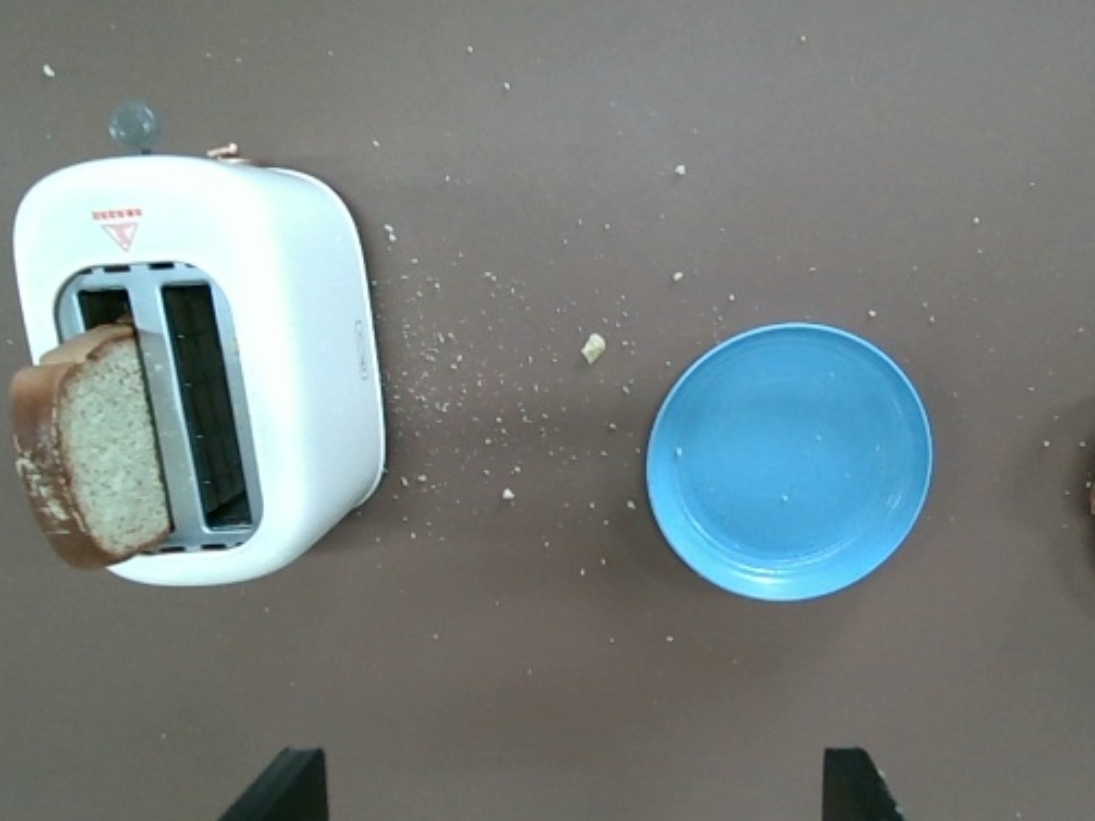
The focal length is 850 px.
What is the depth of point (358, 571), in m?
0.619
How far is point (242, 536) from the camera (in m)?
0.445
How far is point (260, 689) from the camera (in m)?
0.640
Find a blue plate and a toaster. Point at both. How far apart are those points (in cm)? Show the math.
Blue plate: at (791, 449), depth ≈ 59.6 cm
Toaster: at (229, 262), depth ≈ 41.1 cm
Gap in the image plane ≈ 32.3 cm
Depth gap = 59.6 − 41.1 = 18.5 cm
Distance = √(gap in the image plane² + depth gap²) = √(32.3² + 18.5²) = 37.2 cm
